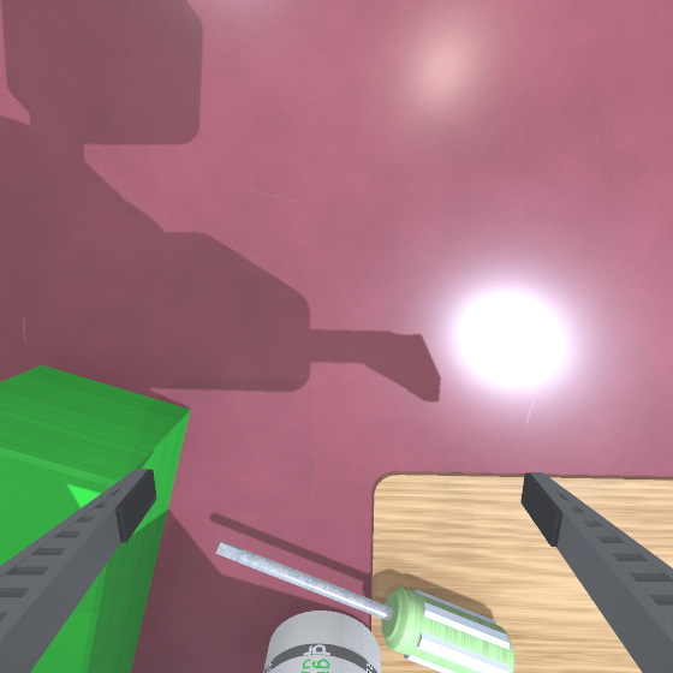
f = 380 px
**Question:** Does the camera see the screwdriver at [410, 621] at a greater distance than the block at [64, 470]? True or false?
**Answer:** True

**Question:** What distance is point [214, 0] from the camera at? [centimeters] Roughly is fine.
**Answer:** 12

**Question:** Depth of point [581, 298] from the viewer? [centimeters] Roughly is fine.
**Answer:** 14

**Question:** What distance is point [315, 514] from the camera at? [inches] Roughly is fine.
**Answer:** 7

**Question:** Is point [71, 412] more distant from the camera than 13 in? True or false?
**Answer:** False

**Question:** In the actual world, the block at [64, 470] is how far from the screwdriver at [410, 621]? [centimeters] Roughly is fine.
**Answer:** 14

